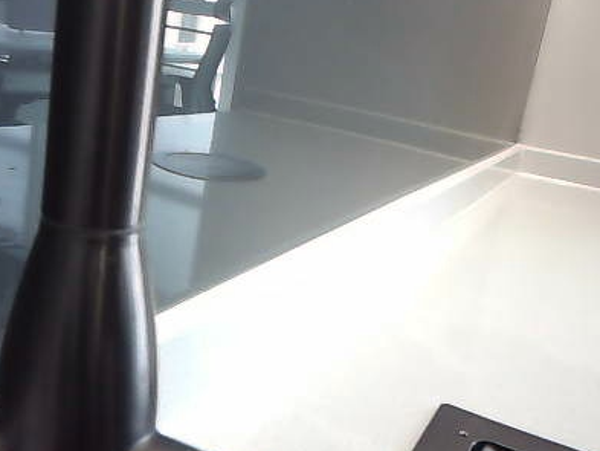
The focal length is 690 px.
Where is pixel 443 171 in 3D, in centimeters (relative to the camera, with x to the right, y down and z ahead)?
(16.9, -6.3, 82.2)

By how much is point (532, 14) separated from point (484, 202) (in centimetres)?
30.9

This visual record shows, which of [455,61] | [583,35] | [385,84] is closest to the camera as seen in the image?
[385,84]

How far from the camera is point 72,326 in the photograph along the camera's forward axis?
0.155 meters

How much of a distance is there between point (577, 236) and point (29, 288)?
850mm

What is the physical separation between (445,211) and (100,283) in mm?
684

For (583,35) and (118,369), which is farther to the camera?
(583,35)

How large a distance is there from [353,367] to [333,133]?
6.79 inches

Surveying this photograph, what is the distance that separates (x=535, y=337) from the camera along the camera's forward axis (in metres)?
0.536

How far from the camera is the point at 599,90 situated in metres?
1.198

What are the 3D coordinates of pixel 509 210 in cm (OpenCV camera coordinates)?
(29.4, -2.2, 99.1)

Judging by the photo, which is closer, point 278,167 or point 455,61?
point 278,167

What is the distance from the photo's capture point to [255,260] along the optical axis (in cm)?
43.7

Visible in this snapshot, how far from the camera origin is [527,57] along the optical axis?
3.725 ft

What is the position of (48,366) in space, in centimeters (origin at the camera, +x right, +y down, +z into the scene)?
(-5.7, 3.2, 15.7)

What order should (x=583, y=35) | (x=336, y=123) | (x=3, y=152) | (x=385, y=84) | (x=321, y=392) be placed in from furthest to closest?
(x=583, y=35), (x=385, y=84), (x=336, y=123), (x=321, y=392), (x=3, y=152)

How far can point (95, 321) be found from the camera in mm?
157

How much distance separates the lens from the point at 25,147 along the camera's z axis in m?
0.247

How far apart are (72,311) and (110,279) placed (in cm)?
1.1

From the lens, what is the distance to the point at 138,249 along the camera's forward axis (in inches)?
6.45

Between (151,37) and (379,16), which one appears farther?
(379,16)

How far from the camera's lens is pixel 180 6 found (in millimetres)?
312

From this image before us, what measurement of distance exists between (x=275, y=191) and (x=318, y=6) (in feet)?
0.397
